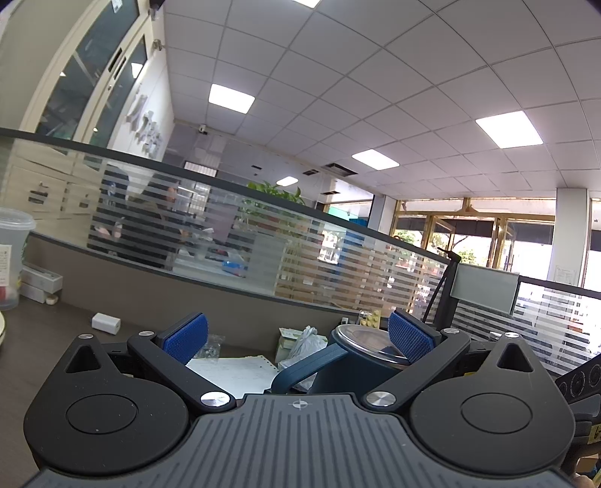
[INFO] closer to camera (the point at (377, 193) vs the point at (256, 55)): the point at (256, 55)
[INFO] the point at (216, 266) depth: 56 cm
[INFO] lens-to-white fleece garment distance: not in this picture
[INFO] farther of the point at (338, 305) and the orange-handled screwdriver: can't see any orange-handled screwdriver
